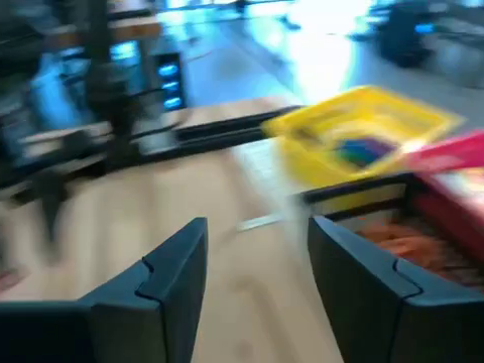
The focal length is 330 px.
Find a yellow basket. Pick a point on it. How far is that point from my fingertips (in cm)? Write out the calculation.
Where the fingertips would meet: at (265, 235), depth ≈ 10.9 cm
Yellow basket: at (369, 111), depth ≈ 38.5 cm
Forward = object depth − fingertip depth = 38.5 − 10.9 = 27.6 cm
Right of the fingertips ≈ 15.0 cm
Down from the fingertips ≈ -9.8 cm
Distance = √(forward² + right² + down²) = √(27.6² + 15.0² + (-9.8)²) = 32.9 cm
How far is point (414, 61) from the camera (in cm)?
314.9
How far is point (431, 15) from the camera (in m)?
2.916
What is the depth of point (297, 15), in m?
4.208
